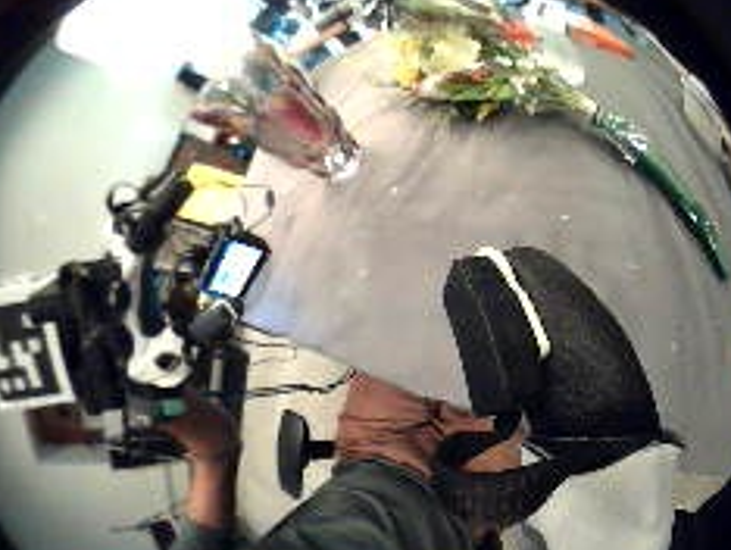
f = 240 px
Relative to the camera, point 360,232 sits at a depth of 0.346 m.
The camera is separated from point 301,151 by 0.320 m.
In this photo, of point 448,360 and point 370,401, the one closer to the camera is point 448,360.
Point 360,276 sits 0.326 m from the camera.
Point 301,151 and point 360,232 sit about 0.141 m from each other.
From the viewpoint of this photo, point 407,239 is 0.298 m away.
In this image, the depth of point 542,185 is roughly 0.219 m.
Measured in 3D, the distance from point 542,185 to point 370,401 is 0.452 m.
